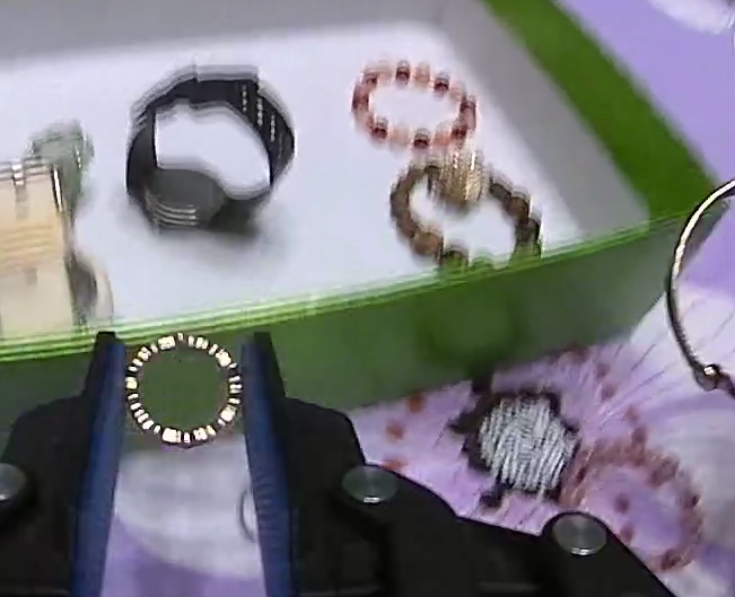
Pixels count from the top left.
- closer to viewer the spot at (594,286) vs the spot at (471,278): the spot at (471,278)
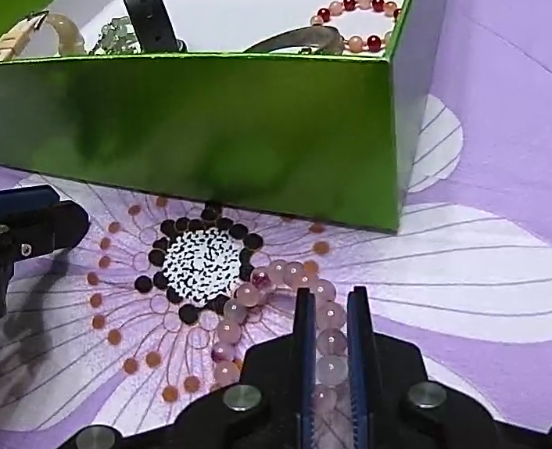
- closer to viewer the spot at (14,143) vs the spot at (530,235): the spot at (530,235)
